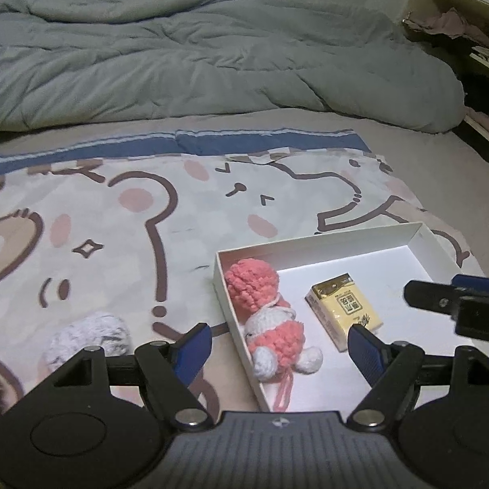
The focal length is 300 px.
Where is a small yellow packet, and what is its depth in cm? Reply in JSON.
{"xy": [337, 302], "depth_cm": 30.7}
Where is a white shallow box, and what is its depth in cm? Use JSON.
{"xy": [382, 258], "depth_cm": 40.8}
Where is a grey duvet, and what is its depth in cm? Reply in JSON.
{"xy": [66, 80], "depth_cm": 37.8}
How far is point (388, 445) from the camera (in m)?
0.050
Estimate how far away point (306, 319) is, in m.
0.315
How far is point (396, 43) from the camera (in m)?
0.886
